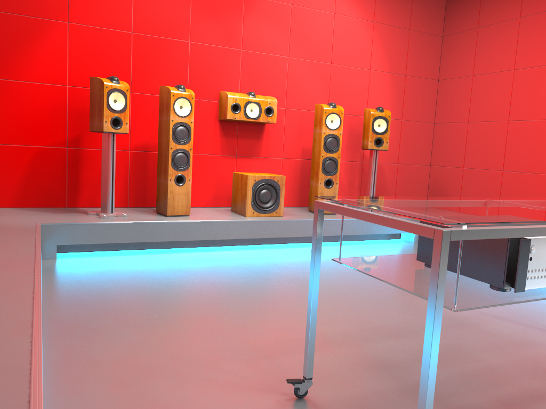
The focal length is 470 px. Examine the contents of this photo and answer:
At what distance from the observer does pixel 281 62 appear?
4.65m

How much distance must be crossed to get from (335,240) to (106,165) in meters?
2.16

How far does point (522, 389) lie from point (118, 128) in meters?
3.02

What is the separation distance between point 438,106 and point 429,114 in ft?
0.46

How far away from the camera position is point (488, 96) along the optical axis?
16.2ft

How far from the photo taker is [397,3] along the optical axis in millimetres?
5160

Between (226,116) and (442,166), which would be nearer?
(226,116)

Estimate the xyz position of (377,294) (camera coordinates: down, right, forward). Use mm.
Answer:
(544, 631, 2848)

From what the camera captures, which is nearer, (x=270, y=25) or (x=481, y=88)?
(x=270, y=25)

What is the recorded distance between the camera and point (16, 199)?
3.79 m

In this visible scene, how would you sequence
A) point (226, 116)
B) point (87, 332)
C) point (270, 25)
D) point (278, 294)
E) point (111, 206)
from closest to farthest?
point (87, 332) → point (278, 294) → point (111, 206) → point (226, 116) → point (270, 25)

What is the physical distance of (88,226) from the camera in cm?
330

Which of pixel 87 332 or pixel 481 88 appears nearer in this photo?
pixel 87 332

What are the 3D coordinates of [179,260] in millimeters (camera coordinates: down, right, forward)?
(405, -670, 3405)

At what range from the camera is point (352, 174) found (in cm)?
519

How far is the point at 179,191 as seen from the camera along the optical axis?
380 cm

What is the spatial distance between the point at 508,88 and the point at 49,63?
4.25 meters

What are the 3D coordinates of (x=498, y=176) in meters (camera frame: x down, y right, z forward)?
(-0.29, 2.31, 4.83)

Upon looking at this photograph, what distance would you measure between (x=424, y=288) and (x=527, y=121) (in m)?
3.98

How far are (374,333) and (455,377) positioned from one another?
0.47m

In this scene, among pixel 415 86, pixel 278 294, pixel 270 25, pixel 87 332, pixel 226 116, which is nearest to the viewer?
pixel 87 332

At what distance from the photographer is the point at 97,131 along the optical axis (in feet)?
11.6

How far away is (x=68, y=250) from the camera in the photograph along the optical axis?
3453mm
